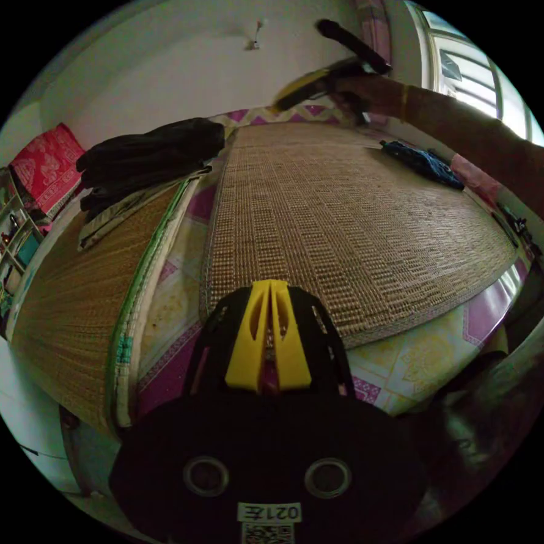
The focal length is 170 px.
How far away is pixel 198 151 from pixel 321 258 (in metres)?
0.481

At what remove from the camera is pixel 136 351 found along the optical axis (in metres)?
0.181

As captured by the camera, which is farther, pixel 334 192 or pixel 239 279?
pixel 334 192

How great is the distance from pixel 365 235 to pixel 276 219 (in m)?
0.169

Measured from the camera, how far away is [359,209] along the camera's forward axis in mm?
333

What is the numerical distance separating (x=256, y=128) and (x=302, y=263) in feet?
5.606

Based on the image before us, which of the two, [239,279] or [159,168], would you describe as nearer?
[239,279]

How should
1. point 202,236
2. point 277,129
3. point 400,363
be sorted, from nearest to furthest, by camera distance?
point 400,363, point 202,236, point 277,129

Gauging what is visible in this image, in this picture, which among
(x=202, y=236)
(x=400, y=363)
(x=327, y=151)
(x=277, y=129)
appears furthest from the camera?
(x=277, y=129)

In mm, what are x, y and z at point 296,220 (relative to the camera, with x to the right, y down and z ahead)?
(45, -96, 316)

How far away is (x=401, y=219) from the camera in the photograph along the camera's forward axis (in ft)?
1.029

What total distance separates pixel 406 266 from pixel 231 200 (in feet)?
1.266

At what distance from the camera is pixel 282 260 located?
0.259 m

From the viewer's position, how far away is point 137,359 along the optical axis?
0.581ft

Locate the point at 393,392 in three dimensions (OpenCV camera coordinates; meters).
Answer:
(0.142, 0.138, 0.139)

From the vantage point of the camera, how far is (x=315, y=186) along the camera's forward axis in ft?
1.324

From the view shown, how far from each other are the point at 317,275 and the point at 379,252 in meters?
0.127

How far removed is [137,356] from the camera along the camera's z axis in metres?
0.179

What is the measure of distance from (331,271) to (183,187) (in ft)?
1.525

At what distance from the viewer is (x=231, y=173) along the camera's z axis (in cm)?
48.0

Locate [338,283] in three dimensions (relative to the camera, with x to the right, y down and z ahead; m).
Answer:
(0.092, 0.015, 0.228)

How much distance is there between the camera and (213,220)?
336 millimetres

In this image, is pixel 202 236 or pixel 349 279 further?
pixel 202 236
